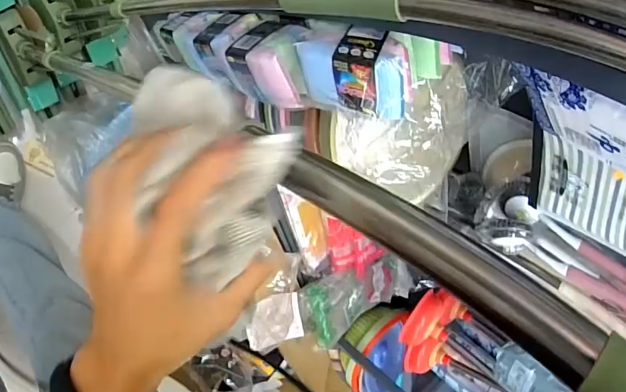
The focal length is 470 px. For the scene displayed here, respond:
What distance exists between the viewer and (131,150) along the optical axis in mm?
222

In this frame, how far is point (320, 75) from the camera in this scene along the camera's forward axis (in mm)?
564

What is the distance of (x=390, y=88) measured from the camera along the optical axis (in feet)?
1.747

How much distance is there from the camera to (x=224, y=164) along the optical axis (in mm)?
217

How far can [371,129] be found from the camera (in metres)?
0.556

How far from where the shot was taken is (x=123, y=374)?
0.245 m

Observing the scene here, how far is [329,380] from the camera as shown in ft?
5.692

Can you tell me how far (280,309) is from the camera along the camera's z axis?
52.32 inches

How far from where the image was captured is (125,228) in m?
0.213
